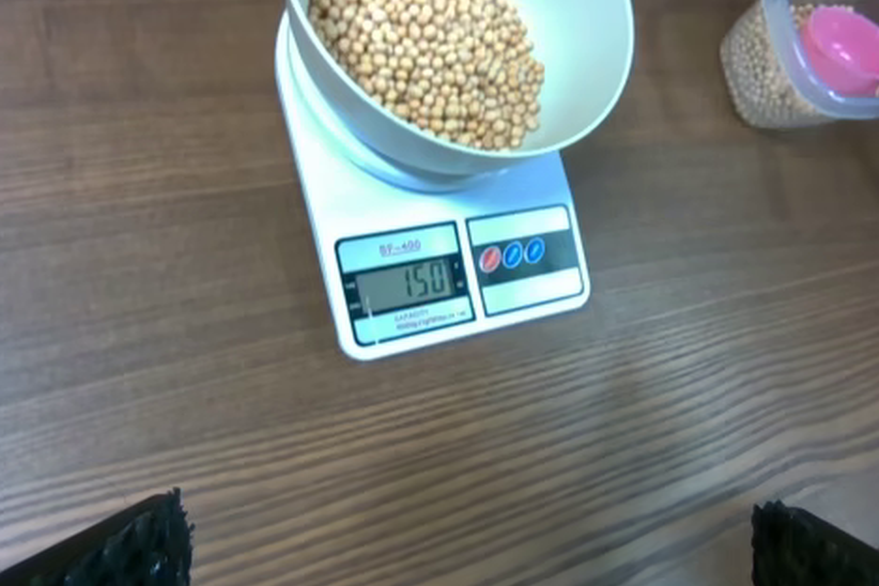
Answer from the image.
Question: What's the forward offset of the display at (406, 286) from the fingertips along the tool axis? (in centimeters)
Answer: Approx. 22.0 cm.

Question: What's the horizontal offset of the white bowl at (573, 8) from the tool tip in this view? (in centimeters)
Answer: Right: 4.6 cm.

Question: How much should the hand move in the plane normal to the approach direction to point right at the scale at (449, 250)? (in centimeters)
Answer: Left: 2.0 cm / down: 4.0 cm.

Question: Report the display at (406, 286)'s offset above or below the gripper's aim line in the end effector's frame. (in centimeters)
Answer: Down: 5.3 cm.

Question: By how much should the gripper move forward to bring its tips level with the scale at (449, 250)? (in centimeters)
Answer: Approx. 23.8 cm.

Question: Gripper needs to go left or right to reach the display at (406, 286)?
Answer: Left.

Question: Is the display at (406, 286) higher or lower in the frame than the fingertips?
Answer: Higher.

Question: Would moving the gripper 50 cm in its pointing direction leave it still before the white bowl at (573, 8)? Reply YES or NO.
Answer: NO.

